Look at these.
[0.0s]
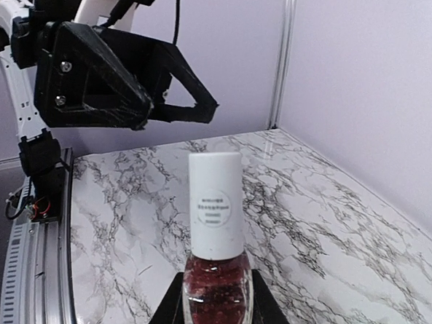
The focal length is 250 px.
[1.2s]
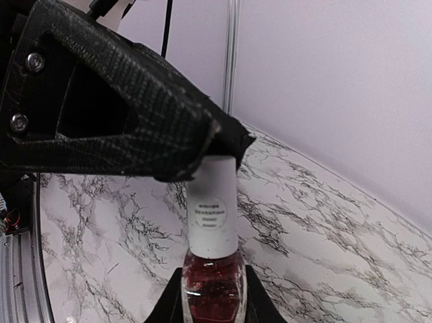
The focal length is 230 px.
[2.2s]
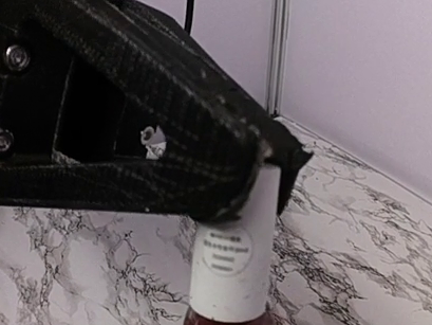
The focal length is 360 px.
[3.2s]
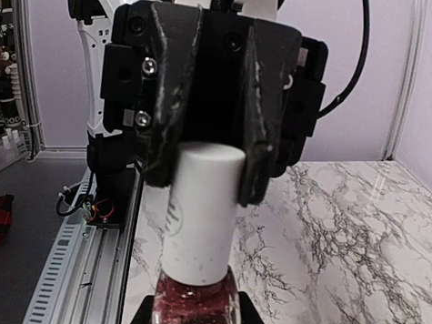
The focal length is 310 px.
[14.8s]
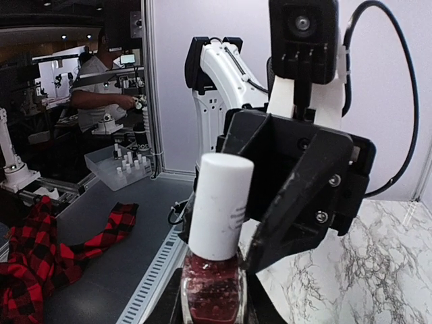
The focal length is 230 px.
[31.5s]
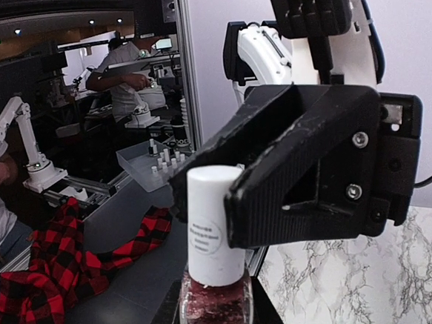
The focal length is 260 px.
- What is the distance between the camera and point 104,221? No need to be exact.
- 26 in
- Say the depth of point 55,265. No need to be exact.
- 17 in
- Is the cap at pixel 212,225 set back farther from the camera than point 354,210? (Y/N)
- N
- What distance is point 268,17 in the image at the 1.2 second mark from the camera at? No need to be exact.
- 26 in
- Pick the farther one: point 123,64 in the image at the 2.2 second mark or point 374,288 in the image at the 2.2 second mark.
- Point 374,288 in the image at the 2.2 second mark
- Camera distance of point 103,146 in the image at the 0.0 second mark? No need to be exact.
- 28 in
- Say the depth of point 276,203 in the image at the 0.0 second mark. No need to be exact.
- 21 in
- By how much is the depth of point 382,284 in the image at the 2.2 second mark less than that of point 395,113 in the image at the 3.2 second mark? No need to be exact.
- 17 in
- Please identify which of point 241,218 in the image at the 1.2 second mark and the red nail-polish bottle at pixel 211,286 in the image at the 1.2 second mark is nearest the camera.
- The red nail-polish bottle at pixel 211,286 in the image at the 1.2 second mark
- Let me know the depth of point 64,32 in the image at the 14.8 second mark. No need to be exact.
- 162 in
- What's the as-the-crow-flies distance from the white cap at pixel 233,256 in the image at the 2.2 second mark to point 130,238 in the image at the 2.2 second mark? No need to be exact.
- 18 in
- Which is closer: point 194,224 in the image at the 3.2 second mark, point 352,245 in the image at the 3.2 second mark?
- Point 194,224 in the image at the 3.2 second mark
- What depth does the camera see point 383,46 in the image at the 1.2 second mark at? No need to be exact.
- 16 in
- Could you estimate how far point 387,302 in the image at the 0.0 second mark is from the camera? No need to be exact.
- 12 in
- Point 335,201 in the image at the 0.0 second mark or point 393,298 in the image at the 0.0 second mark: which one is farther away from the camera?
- Point 335,201 in the image at the 0.0 second mark
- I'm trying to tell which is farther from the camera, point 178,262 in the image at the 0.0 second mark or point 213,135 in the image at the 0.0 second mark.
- Point 213,135 in the image at the 0.0 second mark
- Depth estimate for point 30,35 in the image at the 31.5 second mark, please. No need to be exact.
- 148 in
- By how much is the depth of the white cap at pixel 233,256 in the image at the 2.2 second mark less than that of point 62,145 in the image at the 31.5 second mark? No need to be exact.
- 98 in
